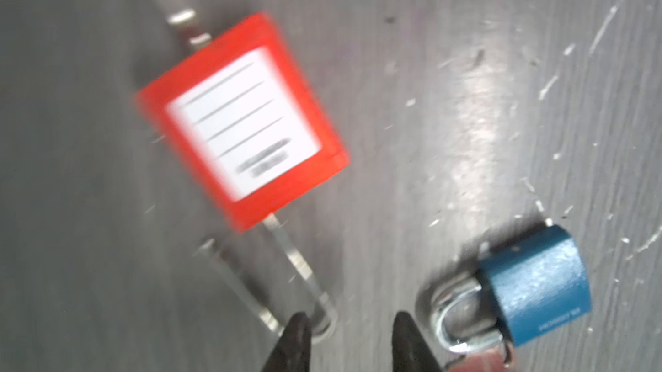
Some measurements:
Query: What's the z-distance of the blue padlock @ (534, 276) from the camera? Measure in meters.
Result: 0.115
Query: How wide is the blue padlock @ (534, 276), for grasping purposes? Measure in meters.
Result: 0.036
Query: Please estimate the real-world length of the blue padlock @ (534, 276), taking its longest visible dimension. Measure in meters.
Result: 0.062
